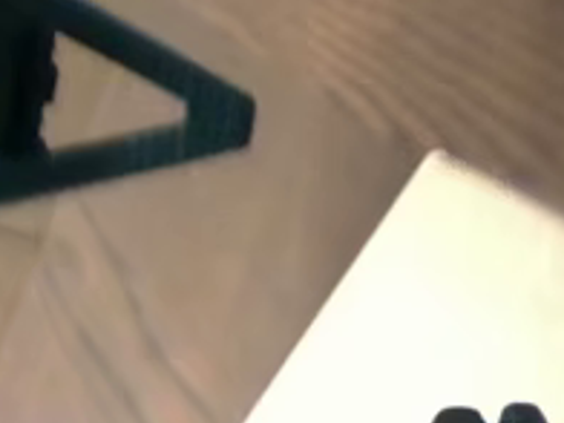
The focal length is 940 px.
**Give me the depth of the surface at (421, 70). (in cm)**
43.2 centimeters

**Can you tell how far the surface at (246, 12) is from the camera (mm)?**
627 millimeters

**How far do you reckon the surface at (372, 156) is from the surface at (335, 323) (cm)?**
20.9 centimeters

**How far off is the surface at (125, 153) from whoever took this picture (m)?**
0.234 meters

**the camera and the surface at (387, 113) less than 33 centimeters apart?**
no

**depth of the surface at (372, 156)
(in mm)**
453 millimeters

